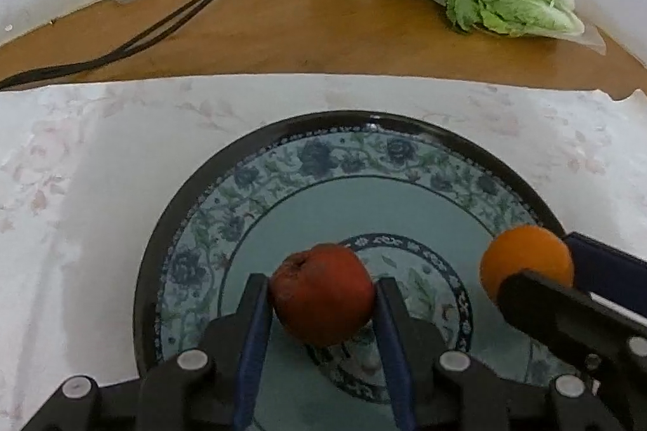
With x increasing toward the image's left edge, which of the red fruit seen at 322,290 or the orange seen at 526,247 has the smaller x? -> the orange
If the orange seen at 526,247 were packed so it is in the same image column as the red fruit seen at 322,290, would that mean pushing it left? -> yes
